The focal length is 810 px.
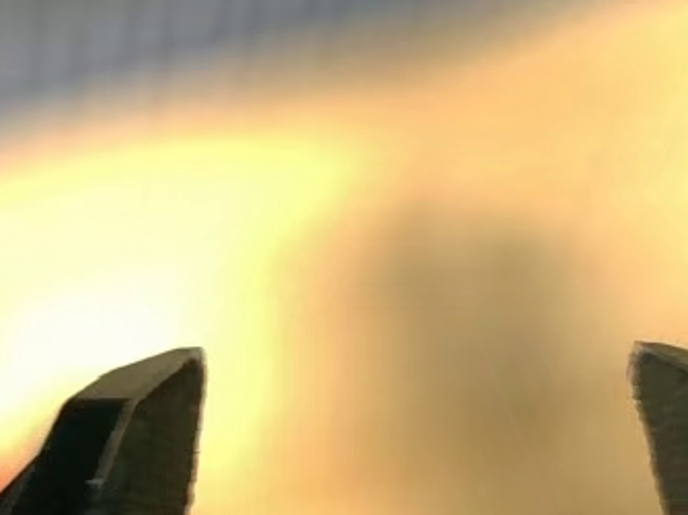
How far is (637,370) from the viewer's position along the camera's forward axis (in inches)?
4.24

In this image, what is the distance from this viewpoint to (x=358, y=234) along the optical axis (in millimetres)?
227

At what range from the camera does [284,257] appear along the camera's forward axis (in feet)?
0.739

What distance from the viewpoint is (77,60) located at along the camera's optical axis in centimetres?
22.3

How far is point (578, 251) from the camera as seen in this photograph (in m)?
0.217

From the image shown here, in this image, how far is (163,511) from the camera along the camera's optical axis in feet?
0.269

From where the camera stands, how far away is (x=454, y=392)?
20.0 cm

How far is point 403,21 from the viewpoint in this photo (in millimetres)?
245

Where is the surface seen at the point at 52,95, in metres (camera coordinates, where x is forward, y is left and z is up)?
(0.231, 0.082, 0.046)

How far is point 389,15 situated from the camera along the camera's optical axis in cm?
24.1
